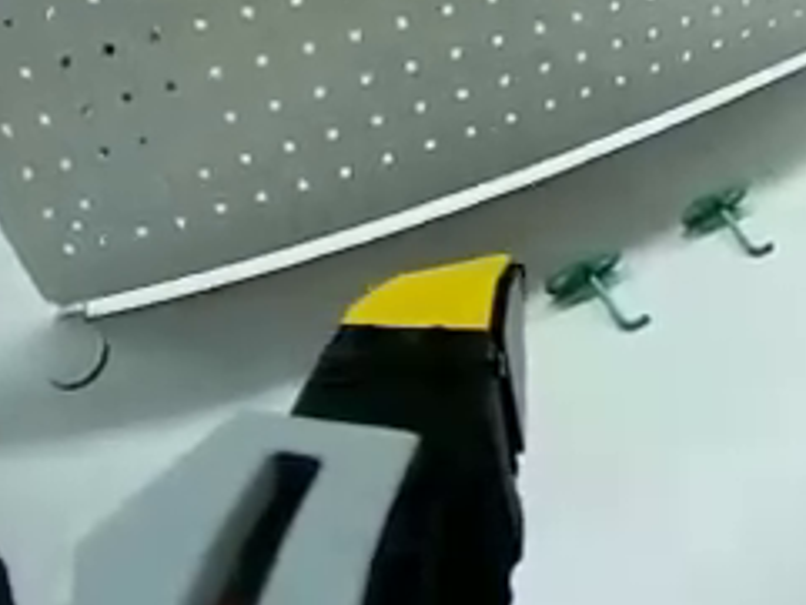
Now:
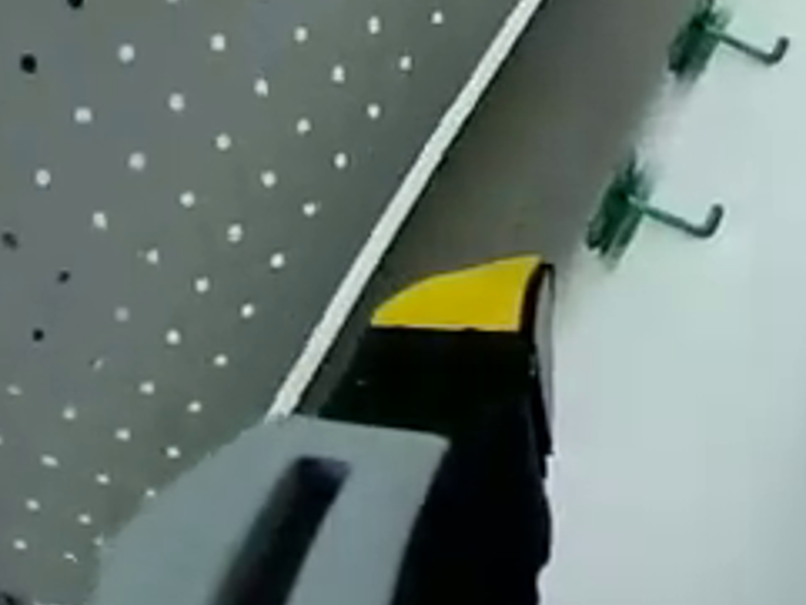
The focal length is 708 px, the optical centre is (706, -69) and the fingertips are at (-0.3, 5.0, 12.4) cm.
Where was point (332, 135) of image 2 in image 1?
[392, 140]
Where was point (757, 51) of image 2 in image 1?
[747, 244]
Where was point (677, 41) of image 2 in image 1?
[696, 205]
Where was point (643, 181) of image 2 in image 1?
[614, 276]
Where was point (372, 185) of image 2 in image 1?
[403, 189]
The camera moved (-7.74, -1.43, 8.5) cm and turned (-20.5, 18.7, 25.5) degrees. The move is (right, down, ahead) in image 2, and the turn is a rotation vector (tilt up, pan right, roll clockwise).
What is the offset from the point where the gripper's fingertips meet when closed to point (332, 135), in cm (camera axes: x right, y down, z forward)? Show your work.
Same point in image 1: (392, 140)
Lens distortion: too large to triangulate
Estimated depth ≈ 24.3 cm
Right of the camera ≈ -14.8 cm
Down from the camera ≈ 8.1 cm
From the fingertips = (right, down, depth) − fingertips = (-14.8, 8.1, 24.3) − (-0.3, 5.0, 12.4) = (-14.5, 3.1, 11.9) cm
Would closing now pinch that exact spot? no
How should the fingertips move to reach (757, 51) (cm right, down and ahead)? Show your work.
Same point in image 1: (747, 244)
Lens distortion: too large to triangulate
Estimated depth ≈ 30.2 cm
Right of the camera = (x − centre x) × depth / focal length = (757 − 706) × 30.2 / 708 = 2.2 cm
Down from the camera = (y − centre y) × depth / focal length = (51 − (-69)) × 30.2 / 708 = 5.1 cm
From the fingertips = (right, down, depth) − fingertips = (2.2, 5.1, 30.2) − (-0.3, 5.0, 12.4) = (2.5, 0.1, 17.8) cm
Would closing now pinch that exact spot? no
